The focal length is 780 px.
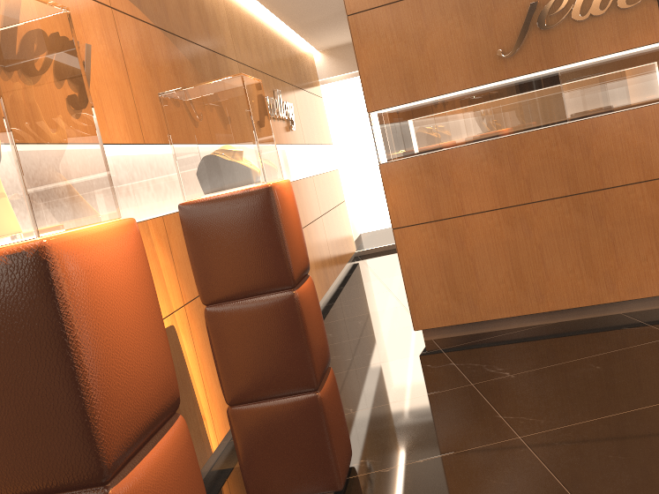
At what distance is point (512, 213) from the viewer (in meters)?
5.82

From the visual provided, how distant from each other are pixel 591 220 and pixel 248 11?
4149 mm

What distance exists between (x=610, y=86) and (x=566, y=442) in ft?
9.32

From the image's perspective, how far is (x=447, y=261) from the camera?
603cm

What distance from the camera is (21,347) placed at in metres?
1.46

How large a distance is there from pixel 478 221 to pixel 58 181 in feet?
15.2

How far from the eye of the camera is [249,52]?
7.54 m

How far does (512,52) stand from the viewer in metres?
5.59

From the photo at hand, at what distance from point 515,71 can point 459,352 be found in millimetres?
2070

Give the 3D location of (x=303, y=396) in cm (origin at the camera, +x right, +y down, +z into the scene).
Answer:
(-12, 69, 360)

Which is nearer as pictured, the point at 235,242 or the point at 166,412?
the point at 166,412

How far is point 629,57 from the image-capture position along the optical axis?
17.7 feet

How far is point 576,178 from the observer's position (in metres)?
5.64

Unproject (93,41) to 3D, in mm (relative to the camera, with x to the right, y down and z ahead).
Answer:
(-1168, -1017, 3894)

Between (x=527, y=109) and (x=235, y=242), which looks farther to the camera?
(x=527, y=109)

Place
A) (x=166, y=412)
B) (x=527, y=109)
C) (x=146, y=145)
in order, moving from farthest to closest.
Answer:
(x=527, y=109), (x=146, y=145), (x=166, y=412)

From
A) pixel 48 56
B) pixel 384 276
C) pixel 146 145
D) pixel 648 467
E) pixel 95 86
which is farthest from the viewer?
pixel 384 276

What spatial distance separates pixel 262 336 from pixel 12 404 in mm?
2117

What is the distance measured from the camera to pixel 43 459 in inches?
58.6

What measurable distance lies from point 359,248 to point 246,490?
360 inches

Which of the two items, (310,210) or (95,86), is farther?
(310,210)

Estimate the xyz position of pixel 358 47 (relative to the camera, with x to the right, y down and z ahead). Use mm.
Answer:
(222, -1521, 5965)

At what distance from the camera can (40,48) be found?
5.35ft
